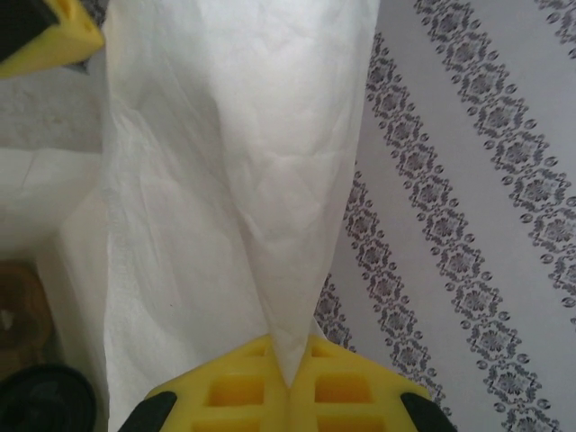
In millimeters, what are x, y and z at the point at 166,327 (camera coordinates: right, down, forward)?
(-51, 45, 149)

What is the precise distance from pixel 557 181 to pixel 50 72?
75.8 cm

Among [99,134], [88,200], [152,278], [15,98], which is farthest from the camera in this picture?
[99,134]

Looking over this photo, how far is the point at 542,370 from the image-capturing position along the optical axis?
18.73 inches

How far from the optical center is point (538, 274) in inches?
19.00

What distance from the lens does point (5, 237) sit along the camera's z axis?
321 mm

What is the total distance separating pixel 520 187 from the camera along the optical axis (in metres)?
0.50

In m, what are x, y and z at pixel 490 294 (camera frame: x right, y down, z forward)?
(0.299, 0.111, 0.518)

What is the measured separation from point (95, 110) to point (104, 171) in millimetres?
513

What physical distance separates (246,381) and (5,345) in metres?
0.41

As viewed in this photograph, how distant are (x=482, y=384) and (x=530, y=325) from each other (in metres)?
0.11

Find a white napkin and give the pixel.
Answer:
(226, 180)

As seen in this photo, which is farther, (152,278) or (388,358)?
(388,358)

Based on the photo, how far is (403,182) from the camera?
60.7 cm

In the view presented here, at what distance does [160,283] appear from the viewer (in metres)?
0.15

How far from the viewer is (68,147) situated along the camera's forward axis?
1.703 ft

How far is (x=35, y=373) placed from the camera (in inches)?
11.46

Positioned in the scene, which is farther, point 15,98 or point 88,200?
point 15,98
